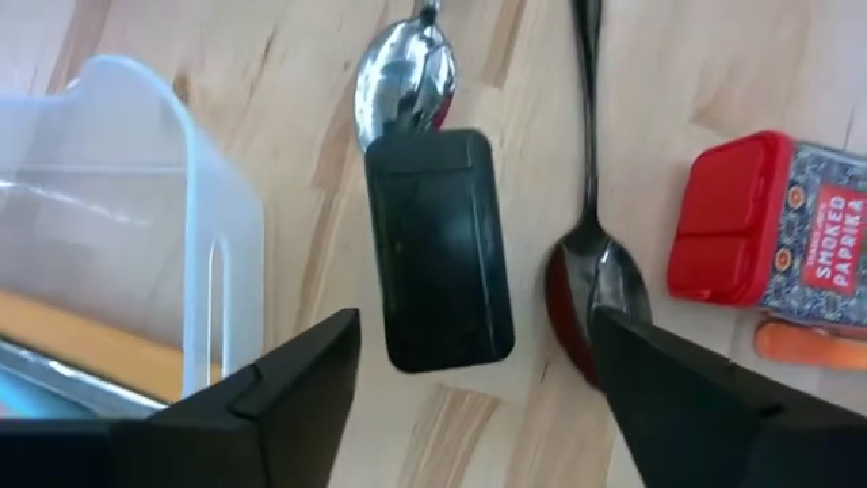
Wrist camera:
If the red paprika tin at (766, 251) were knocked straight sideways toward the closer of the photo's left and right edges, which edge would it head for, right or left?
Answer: right
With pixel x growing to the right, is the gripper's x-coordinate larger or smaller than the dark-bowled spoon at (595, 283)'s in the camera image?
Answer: smaller
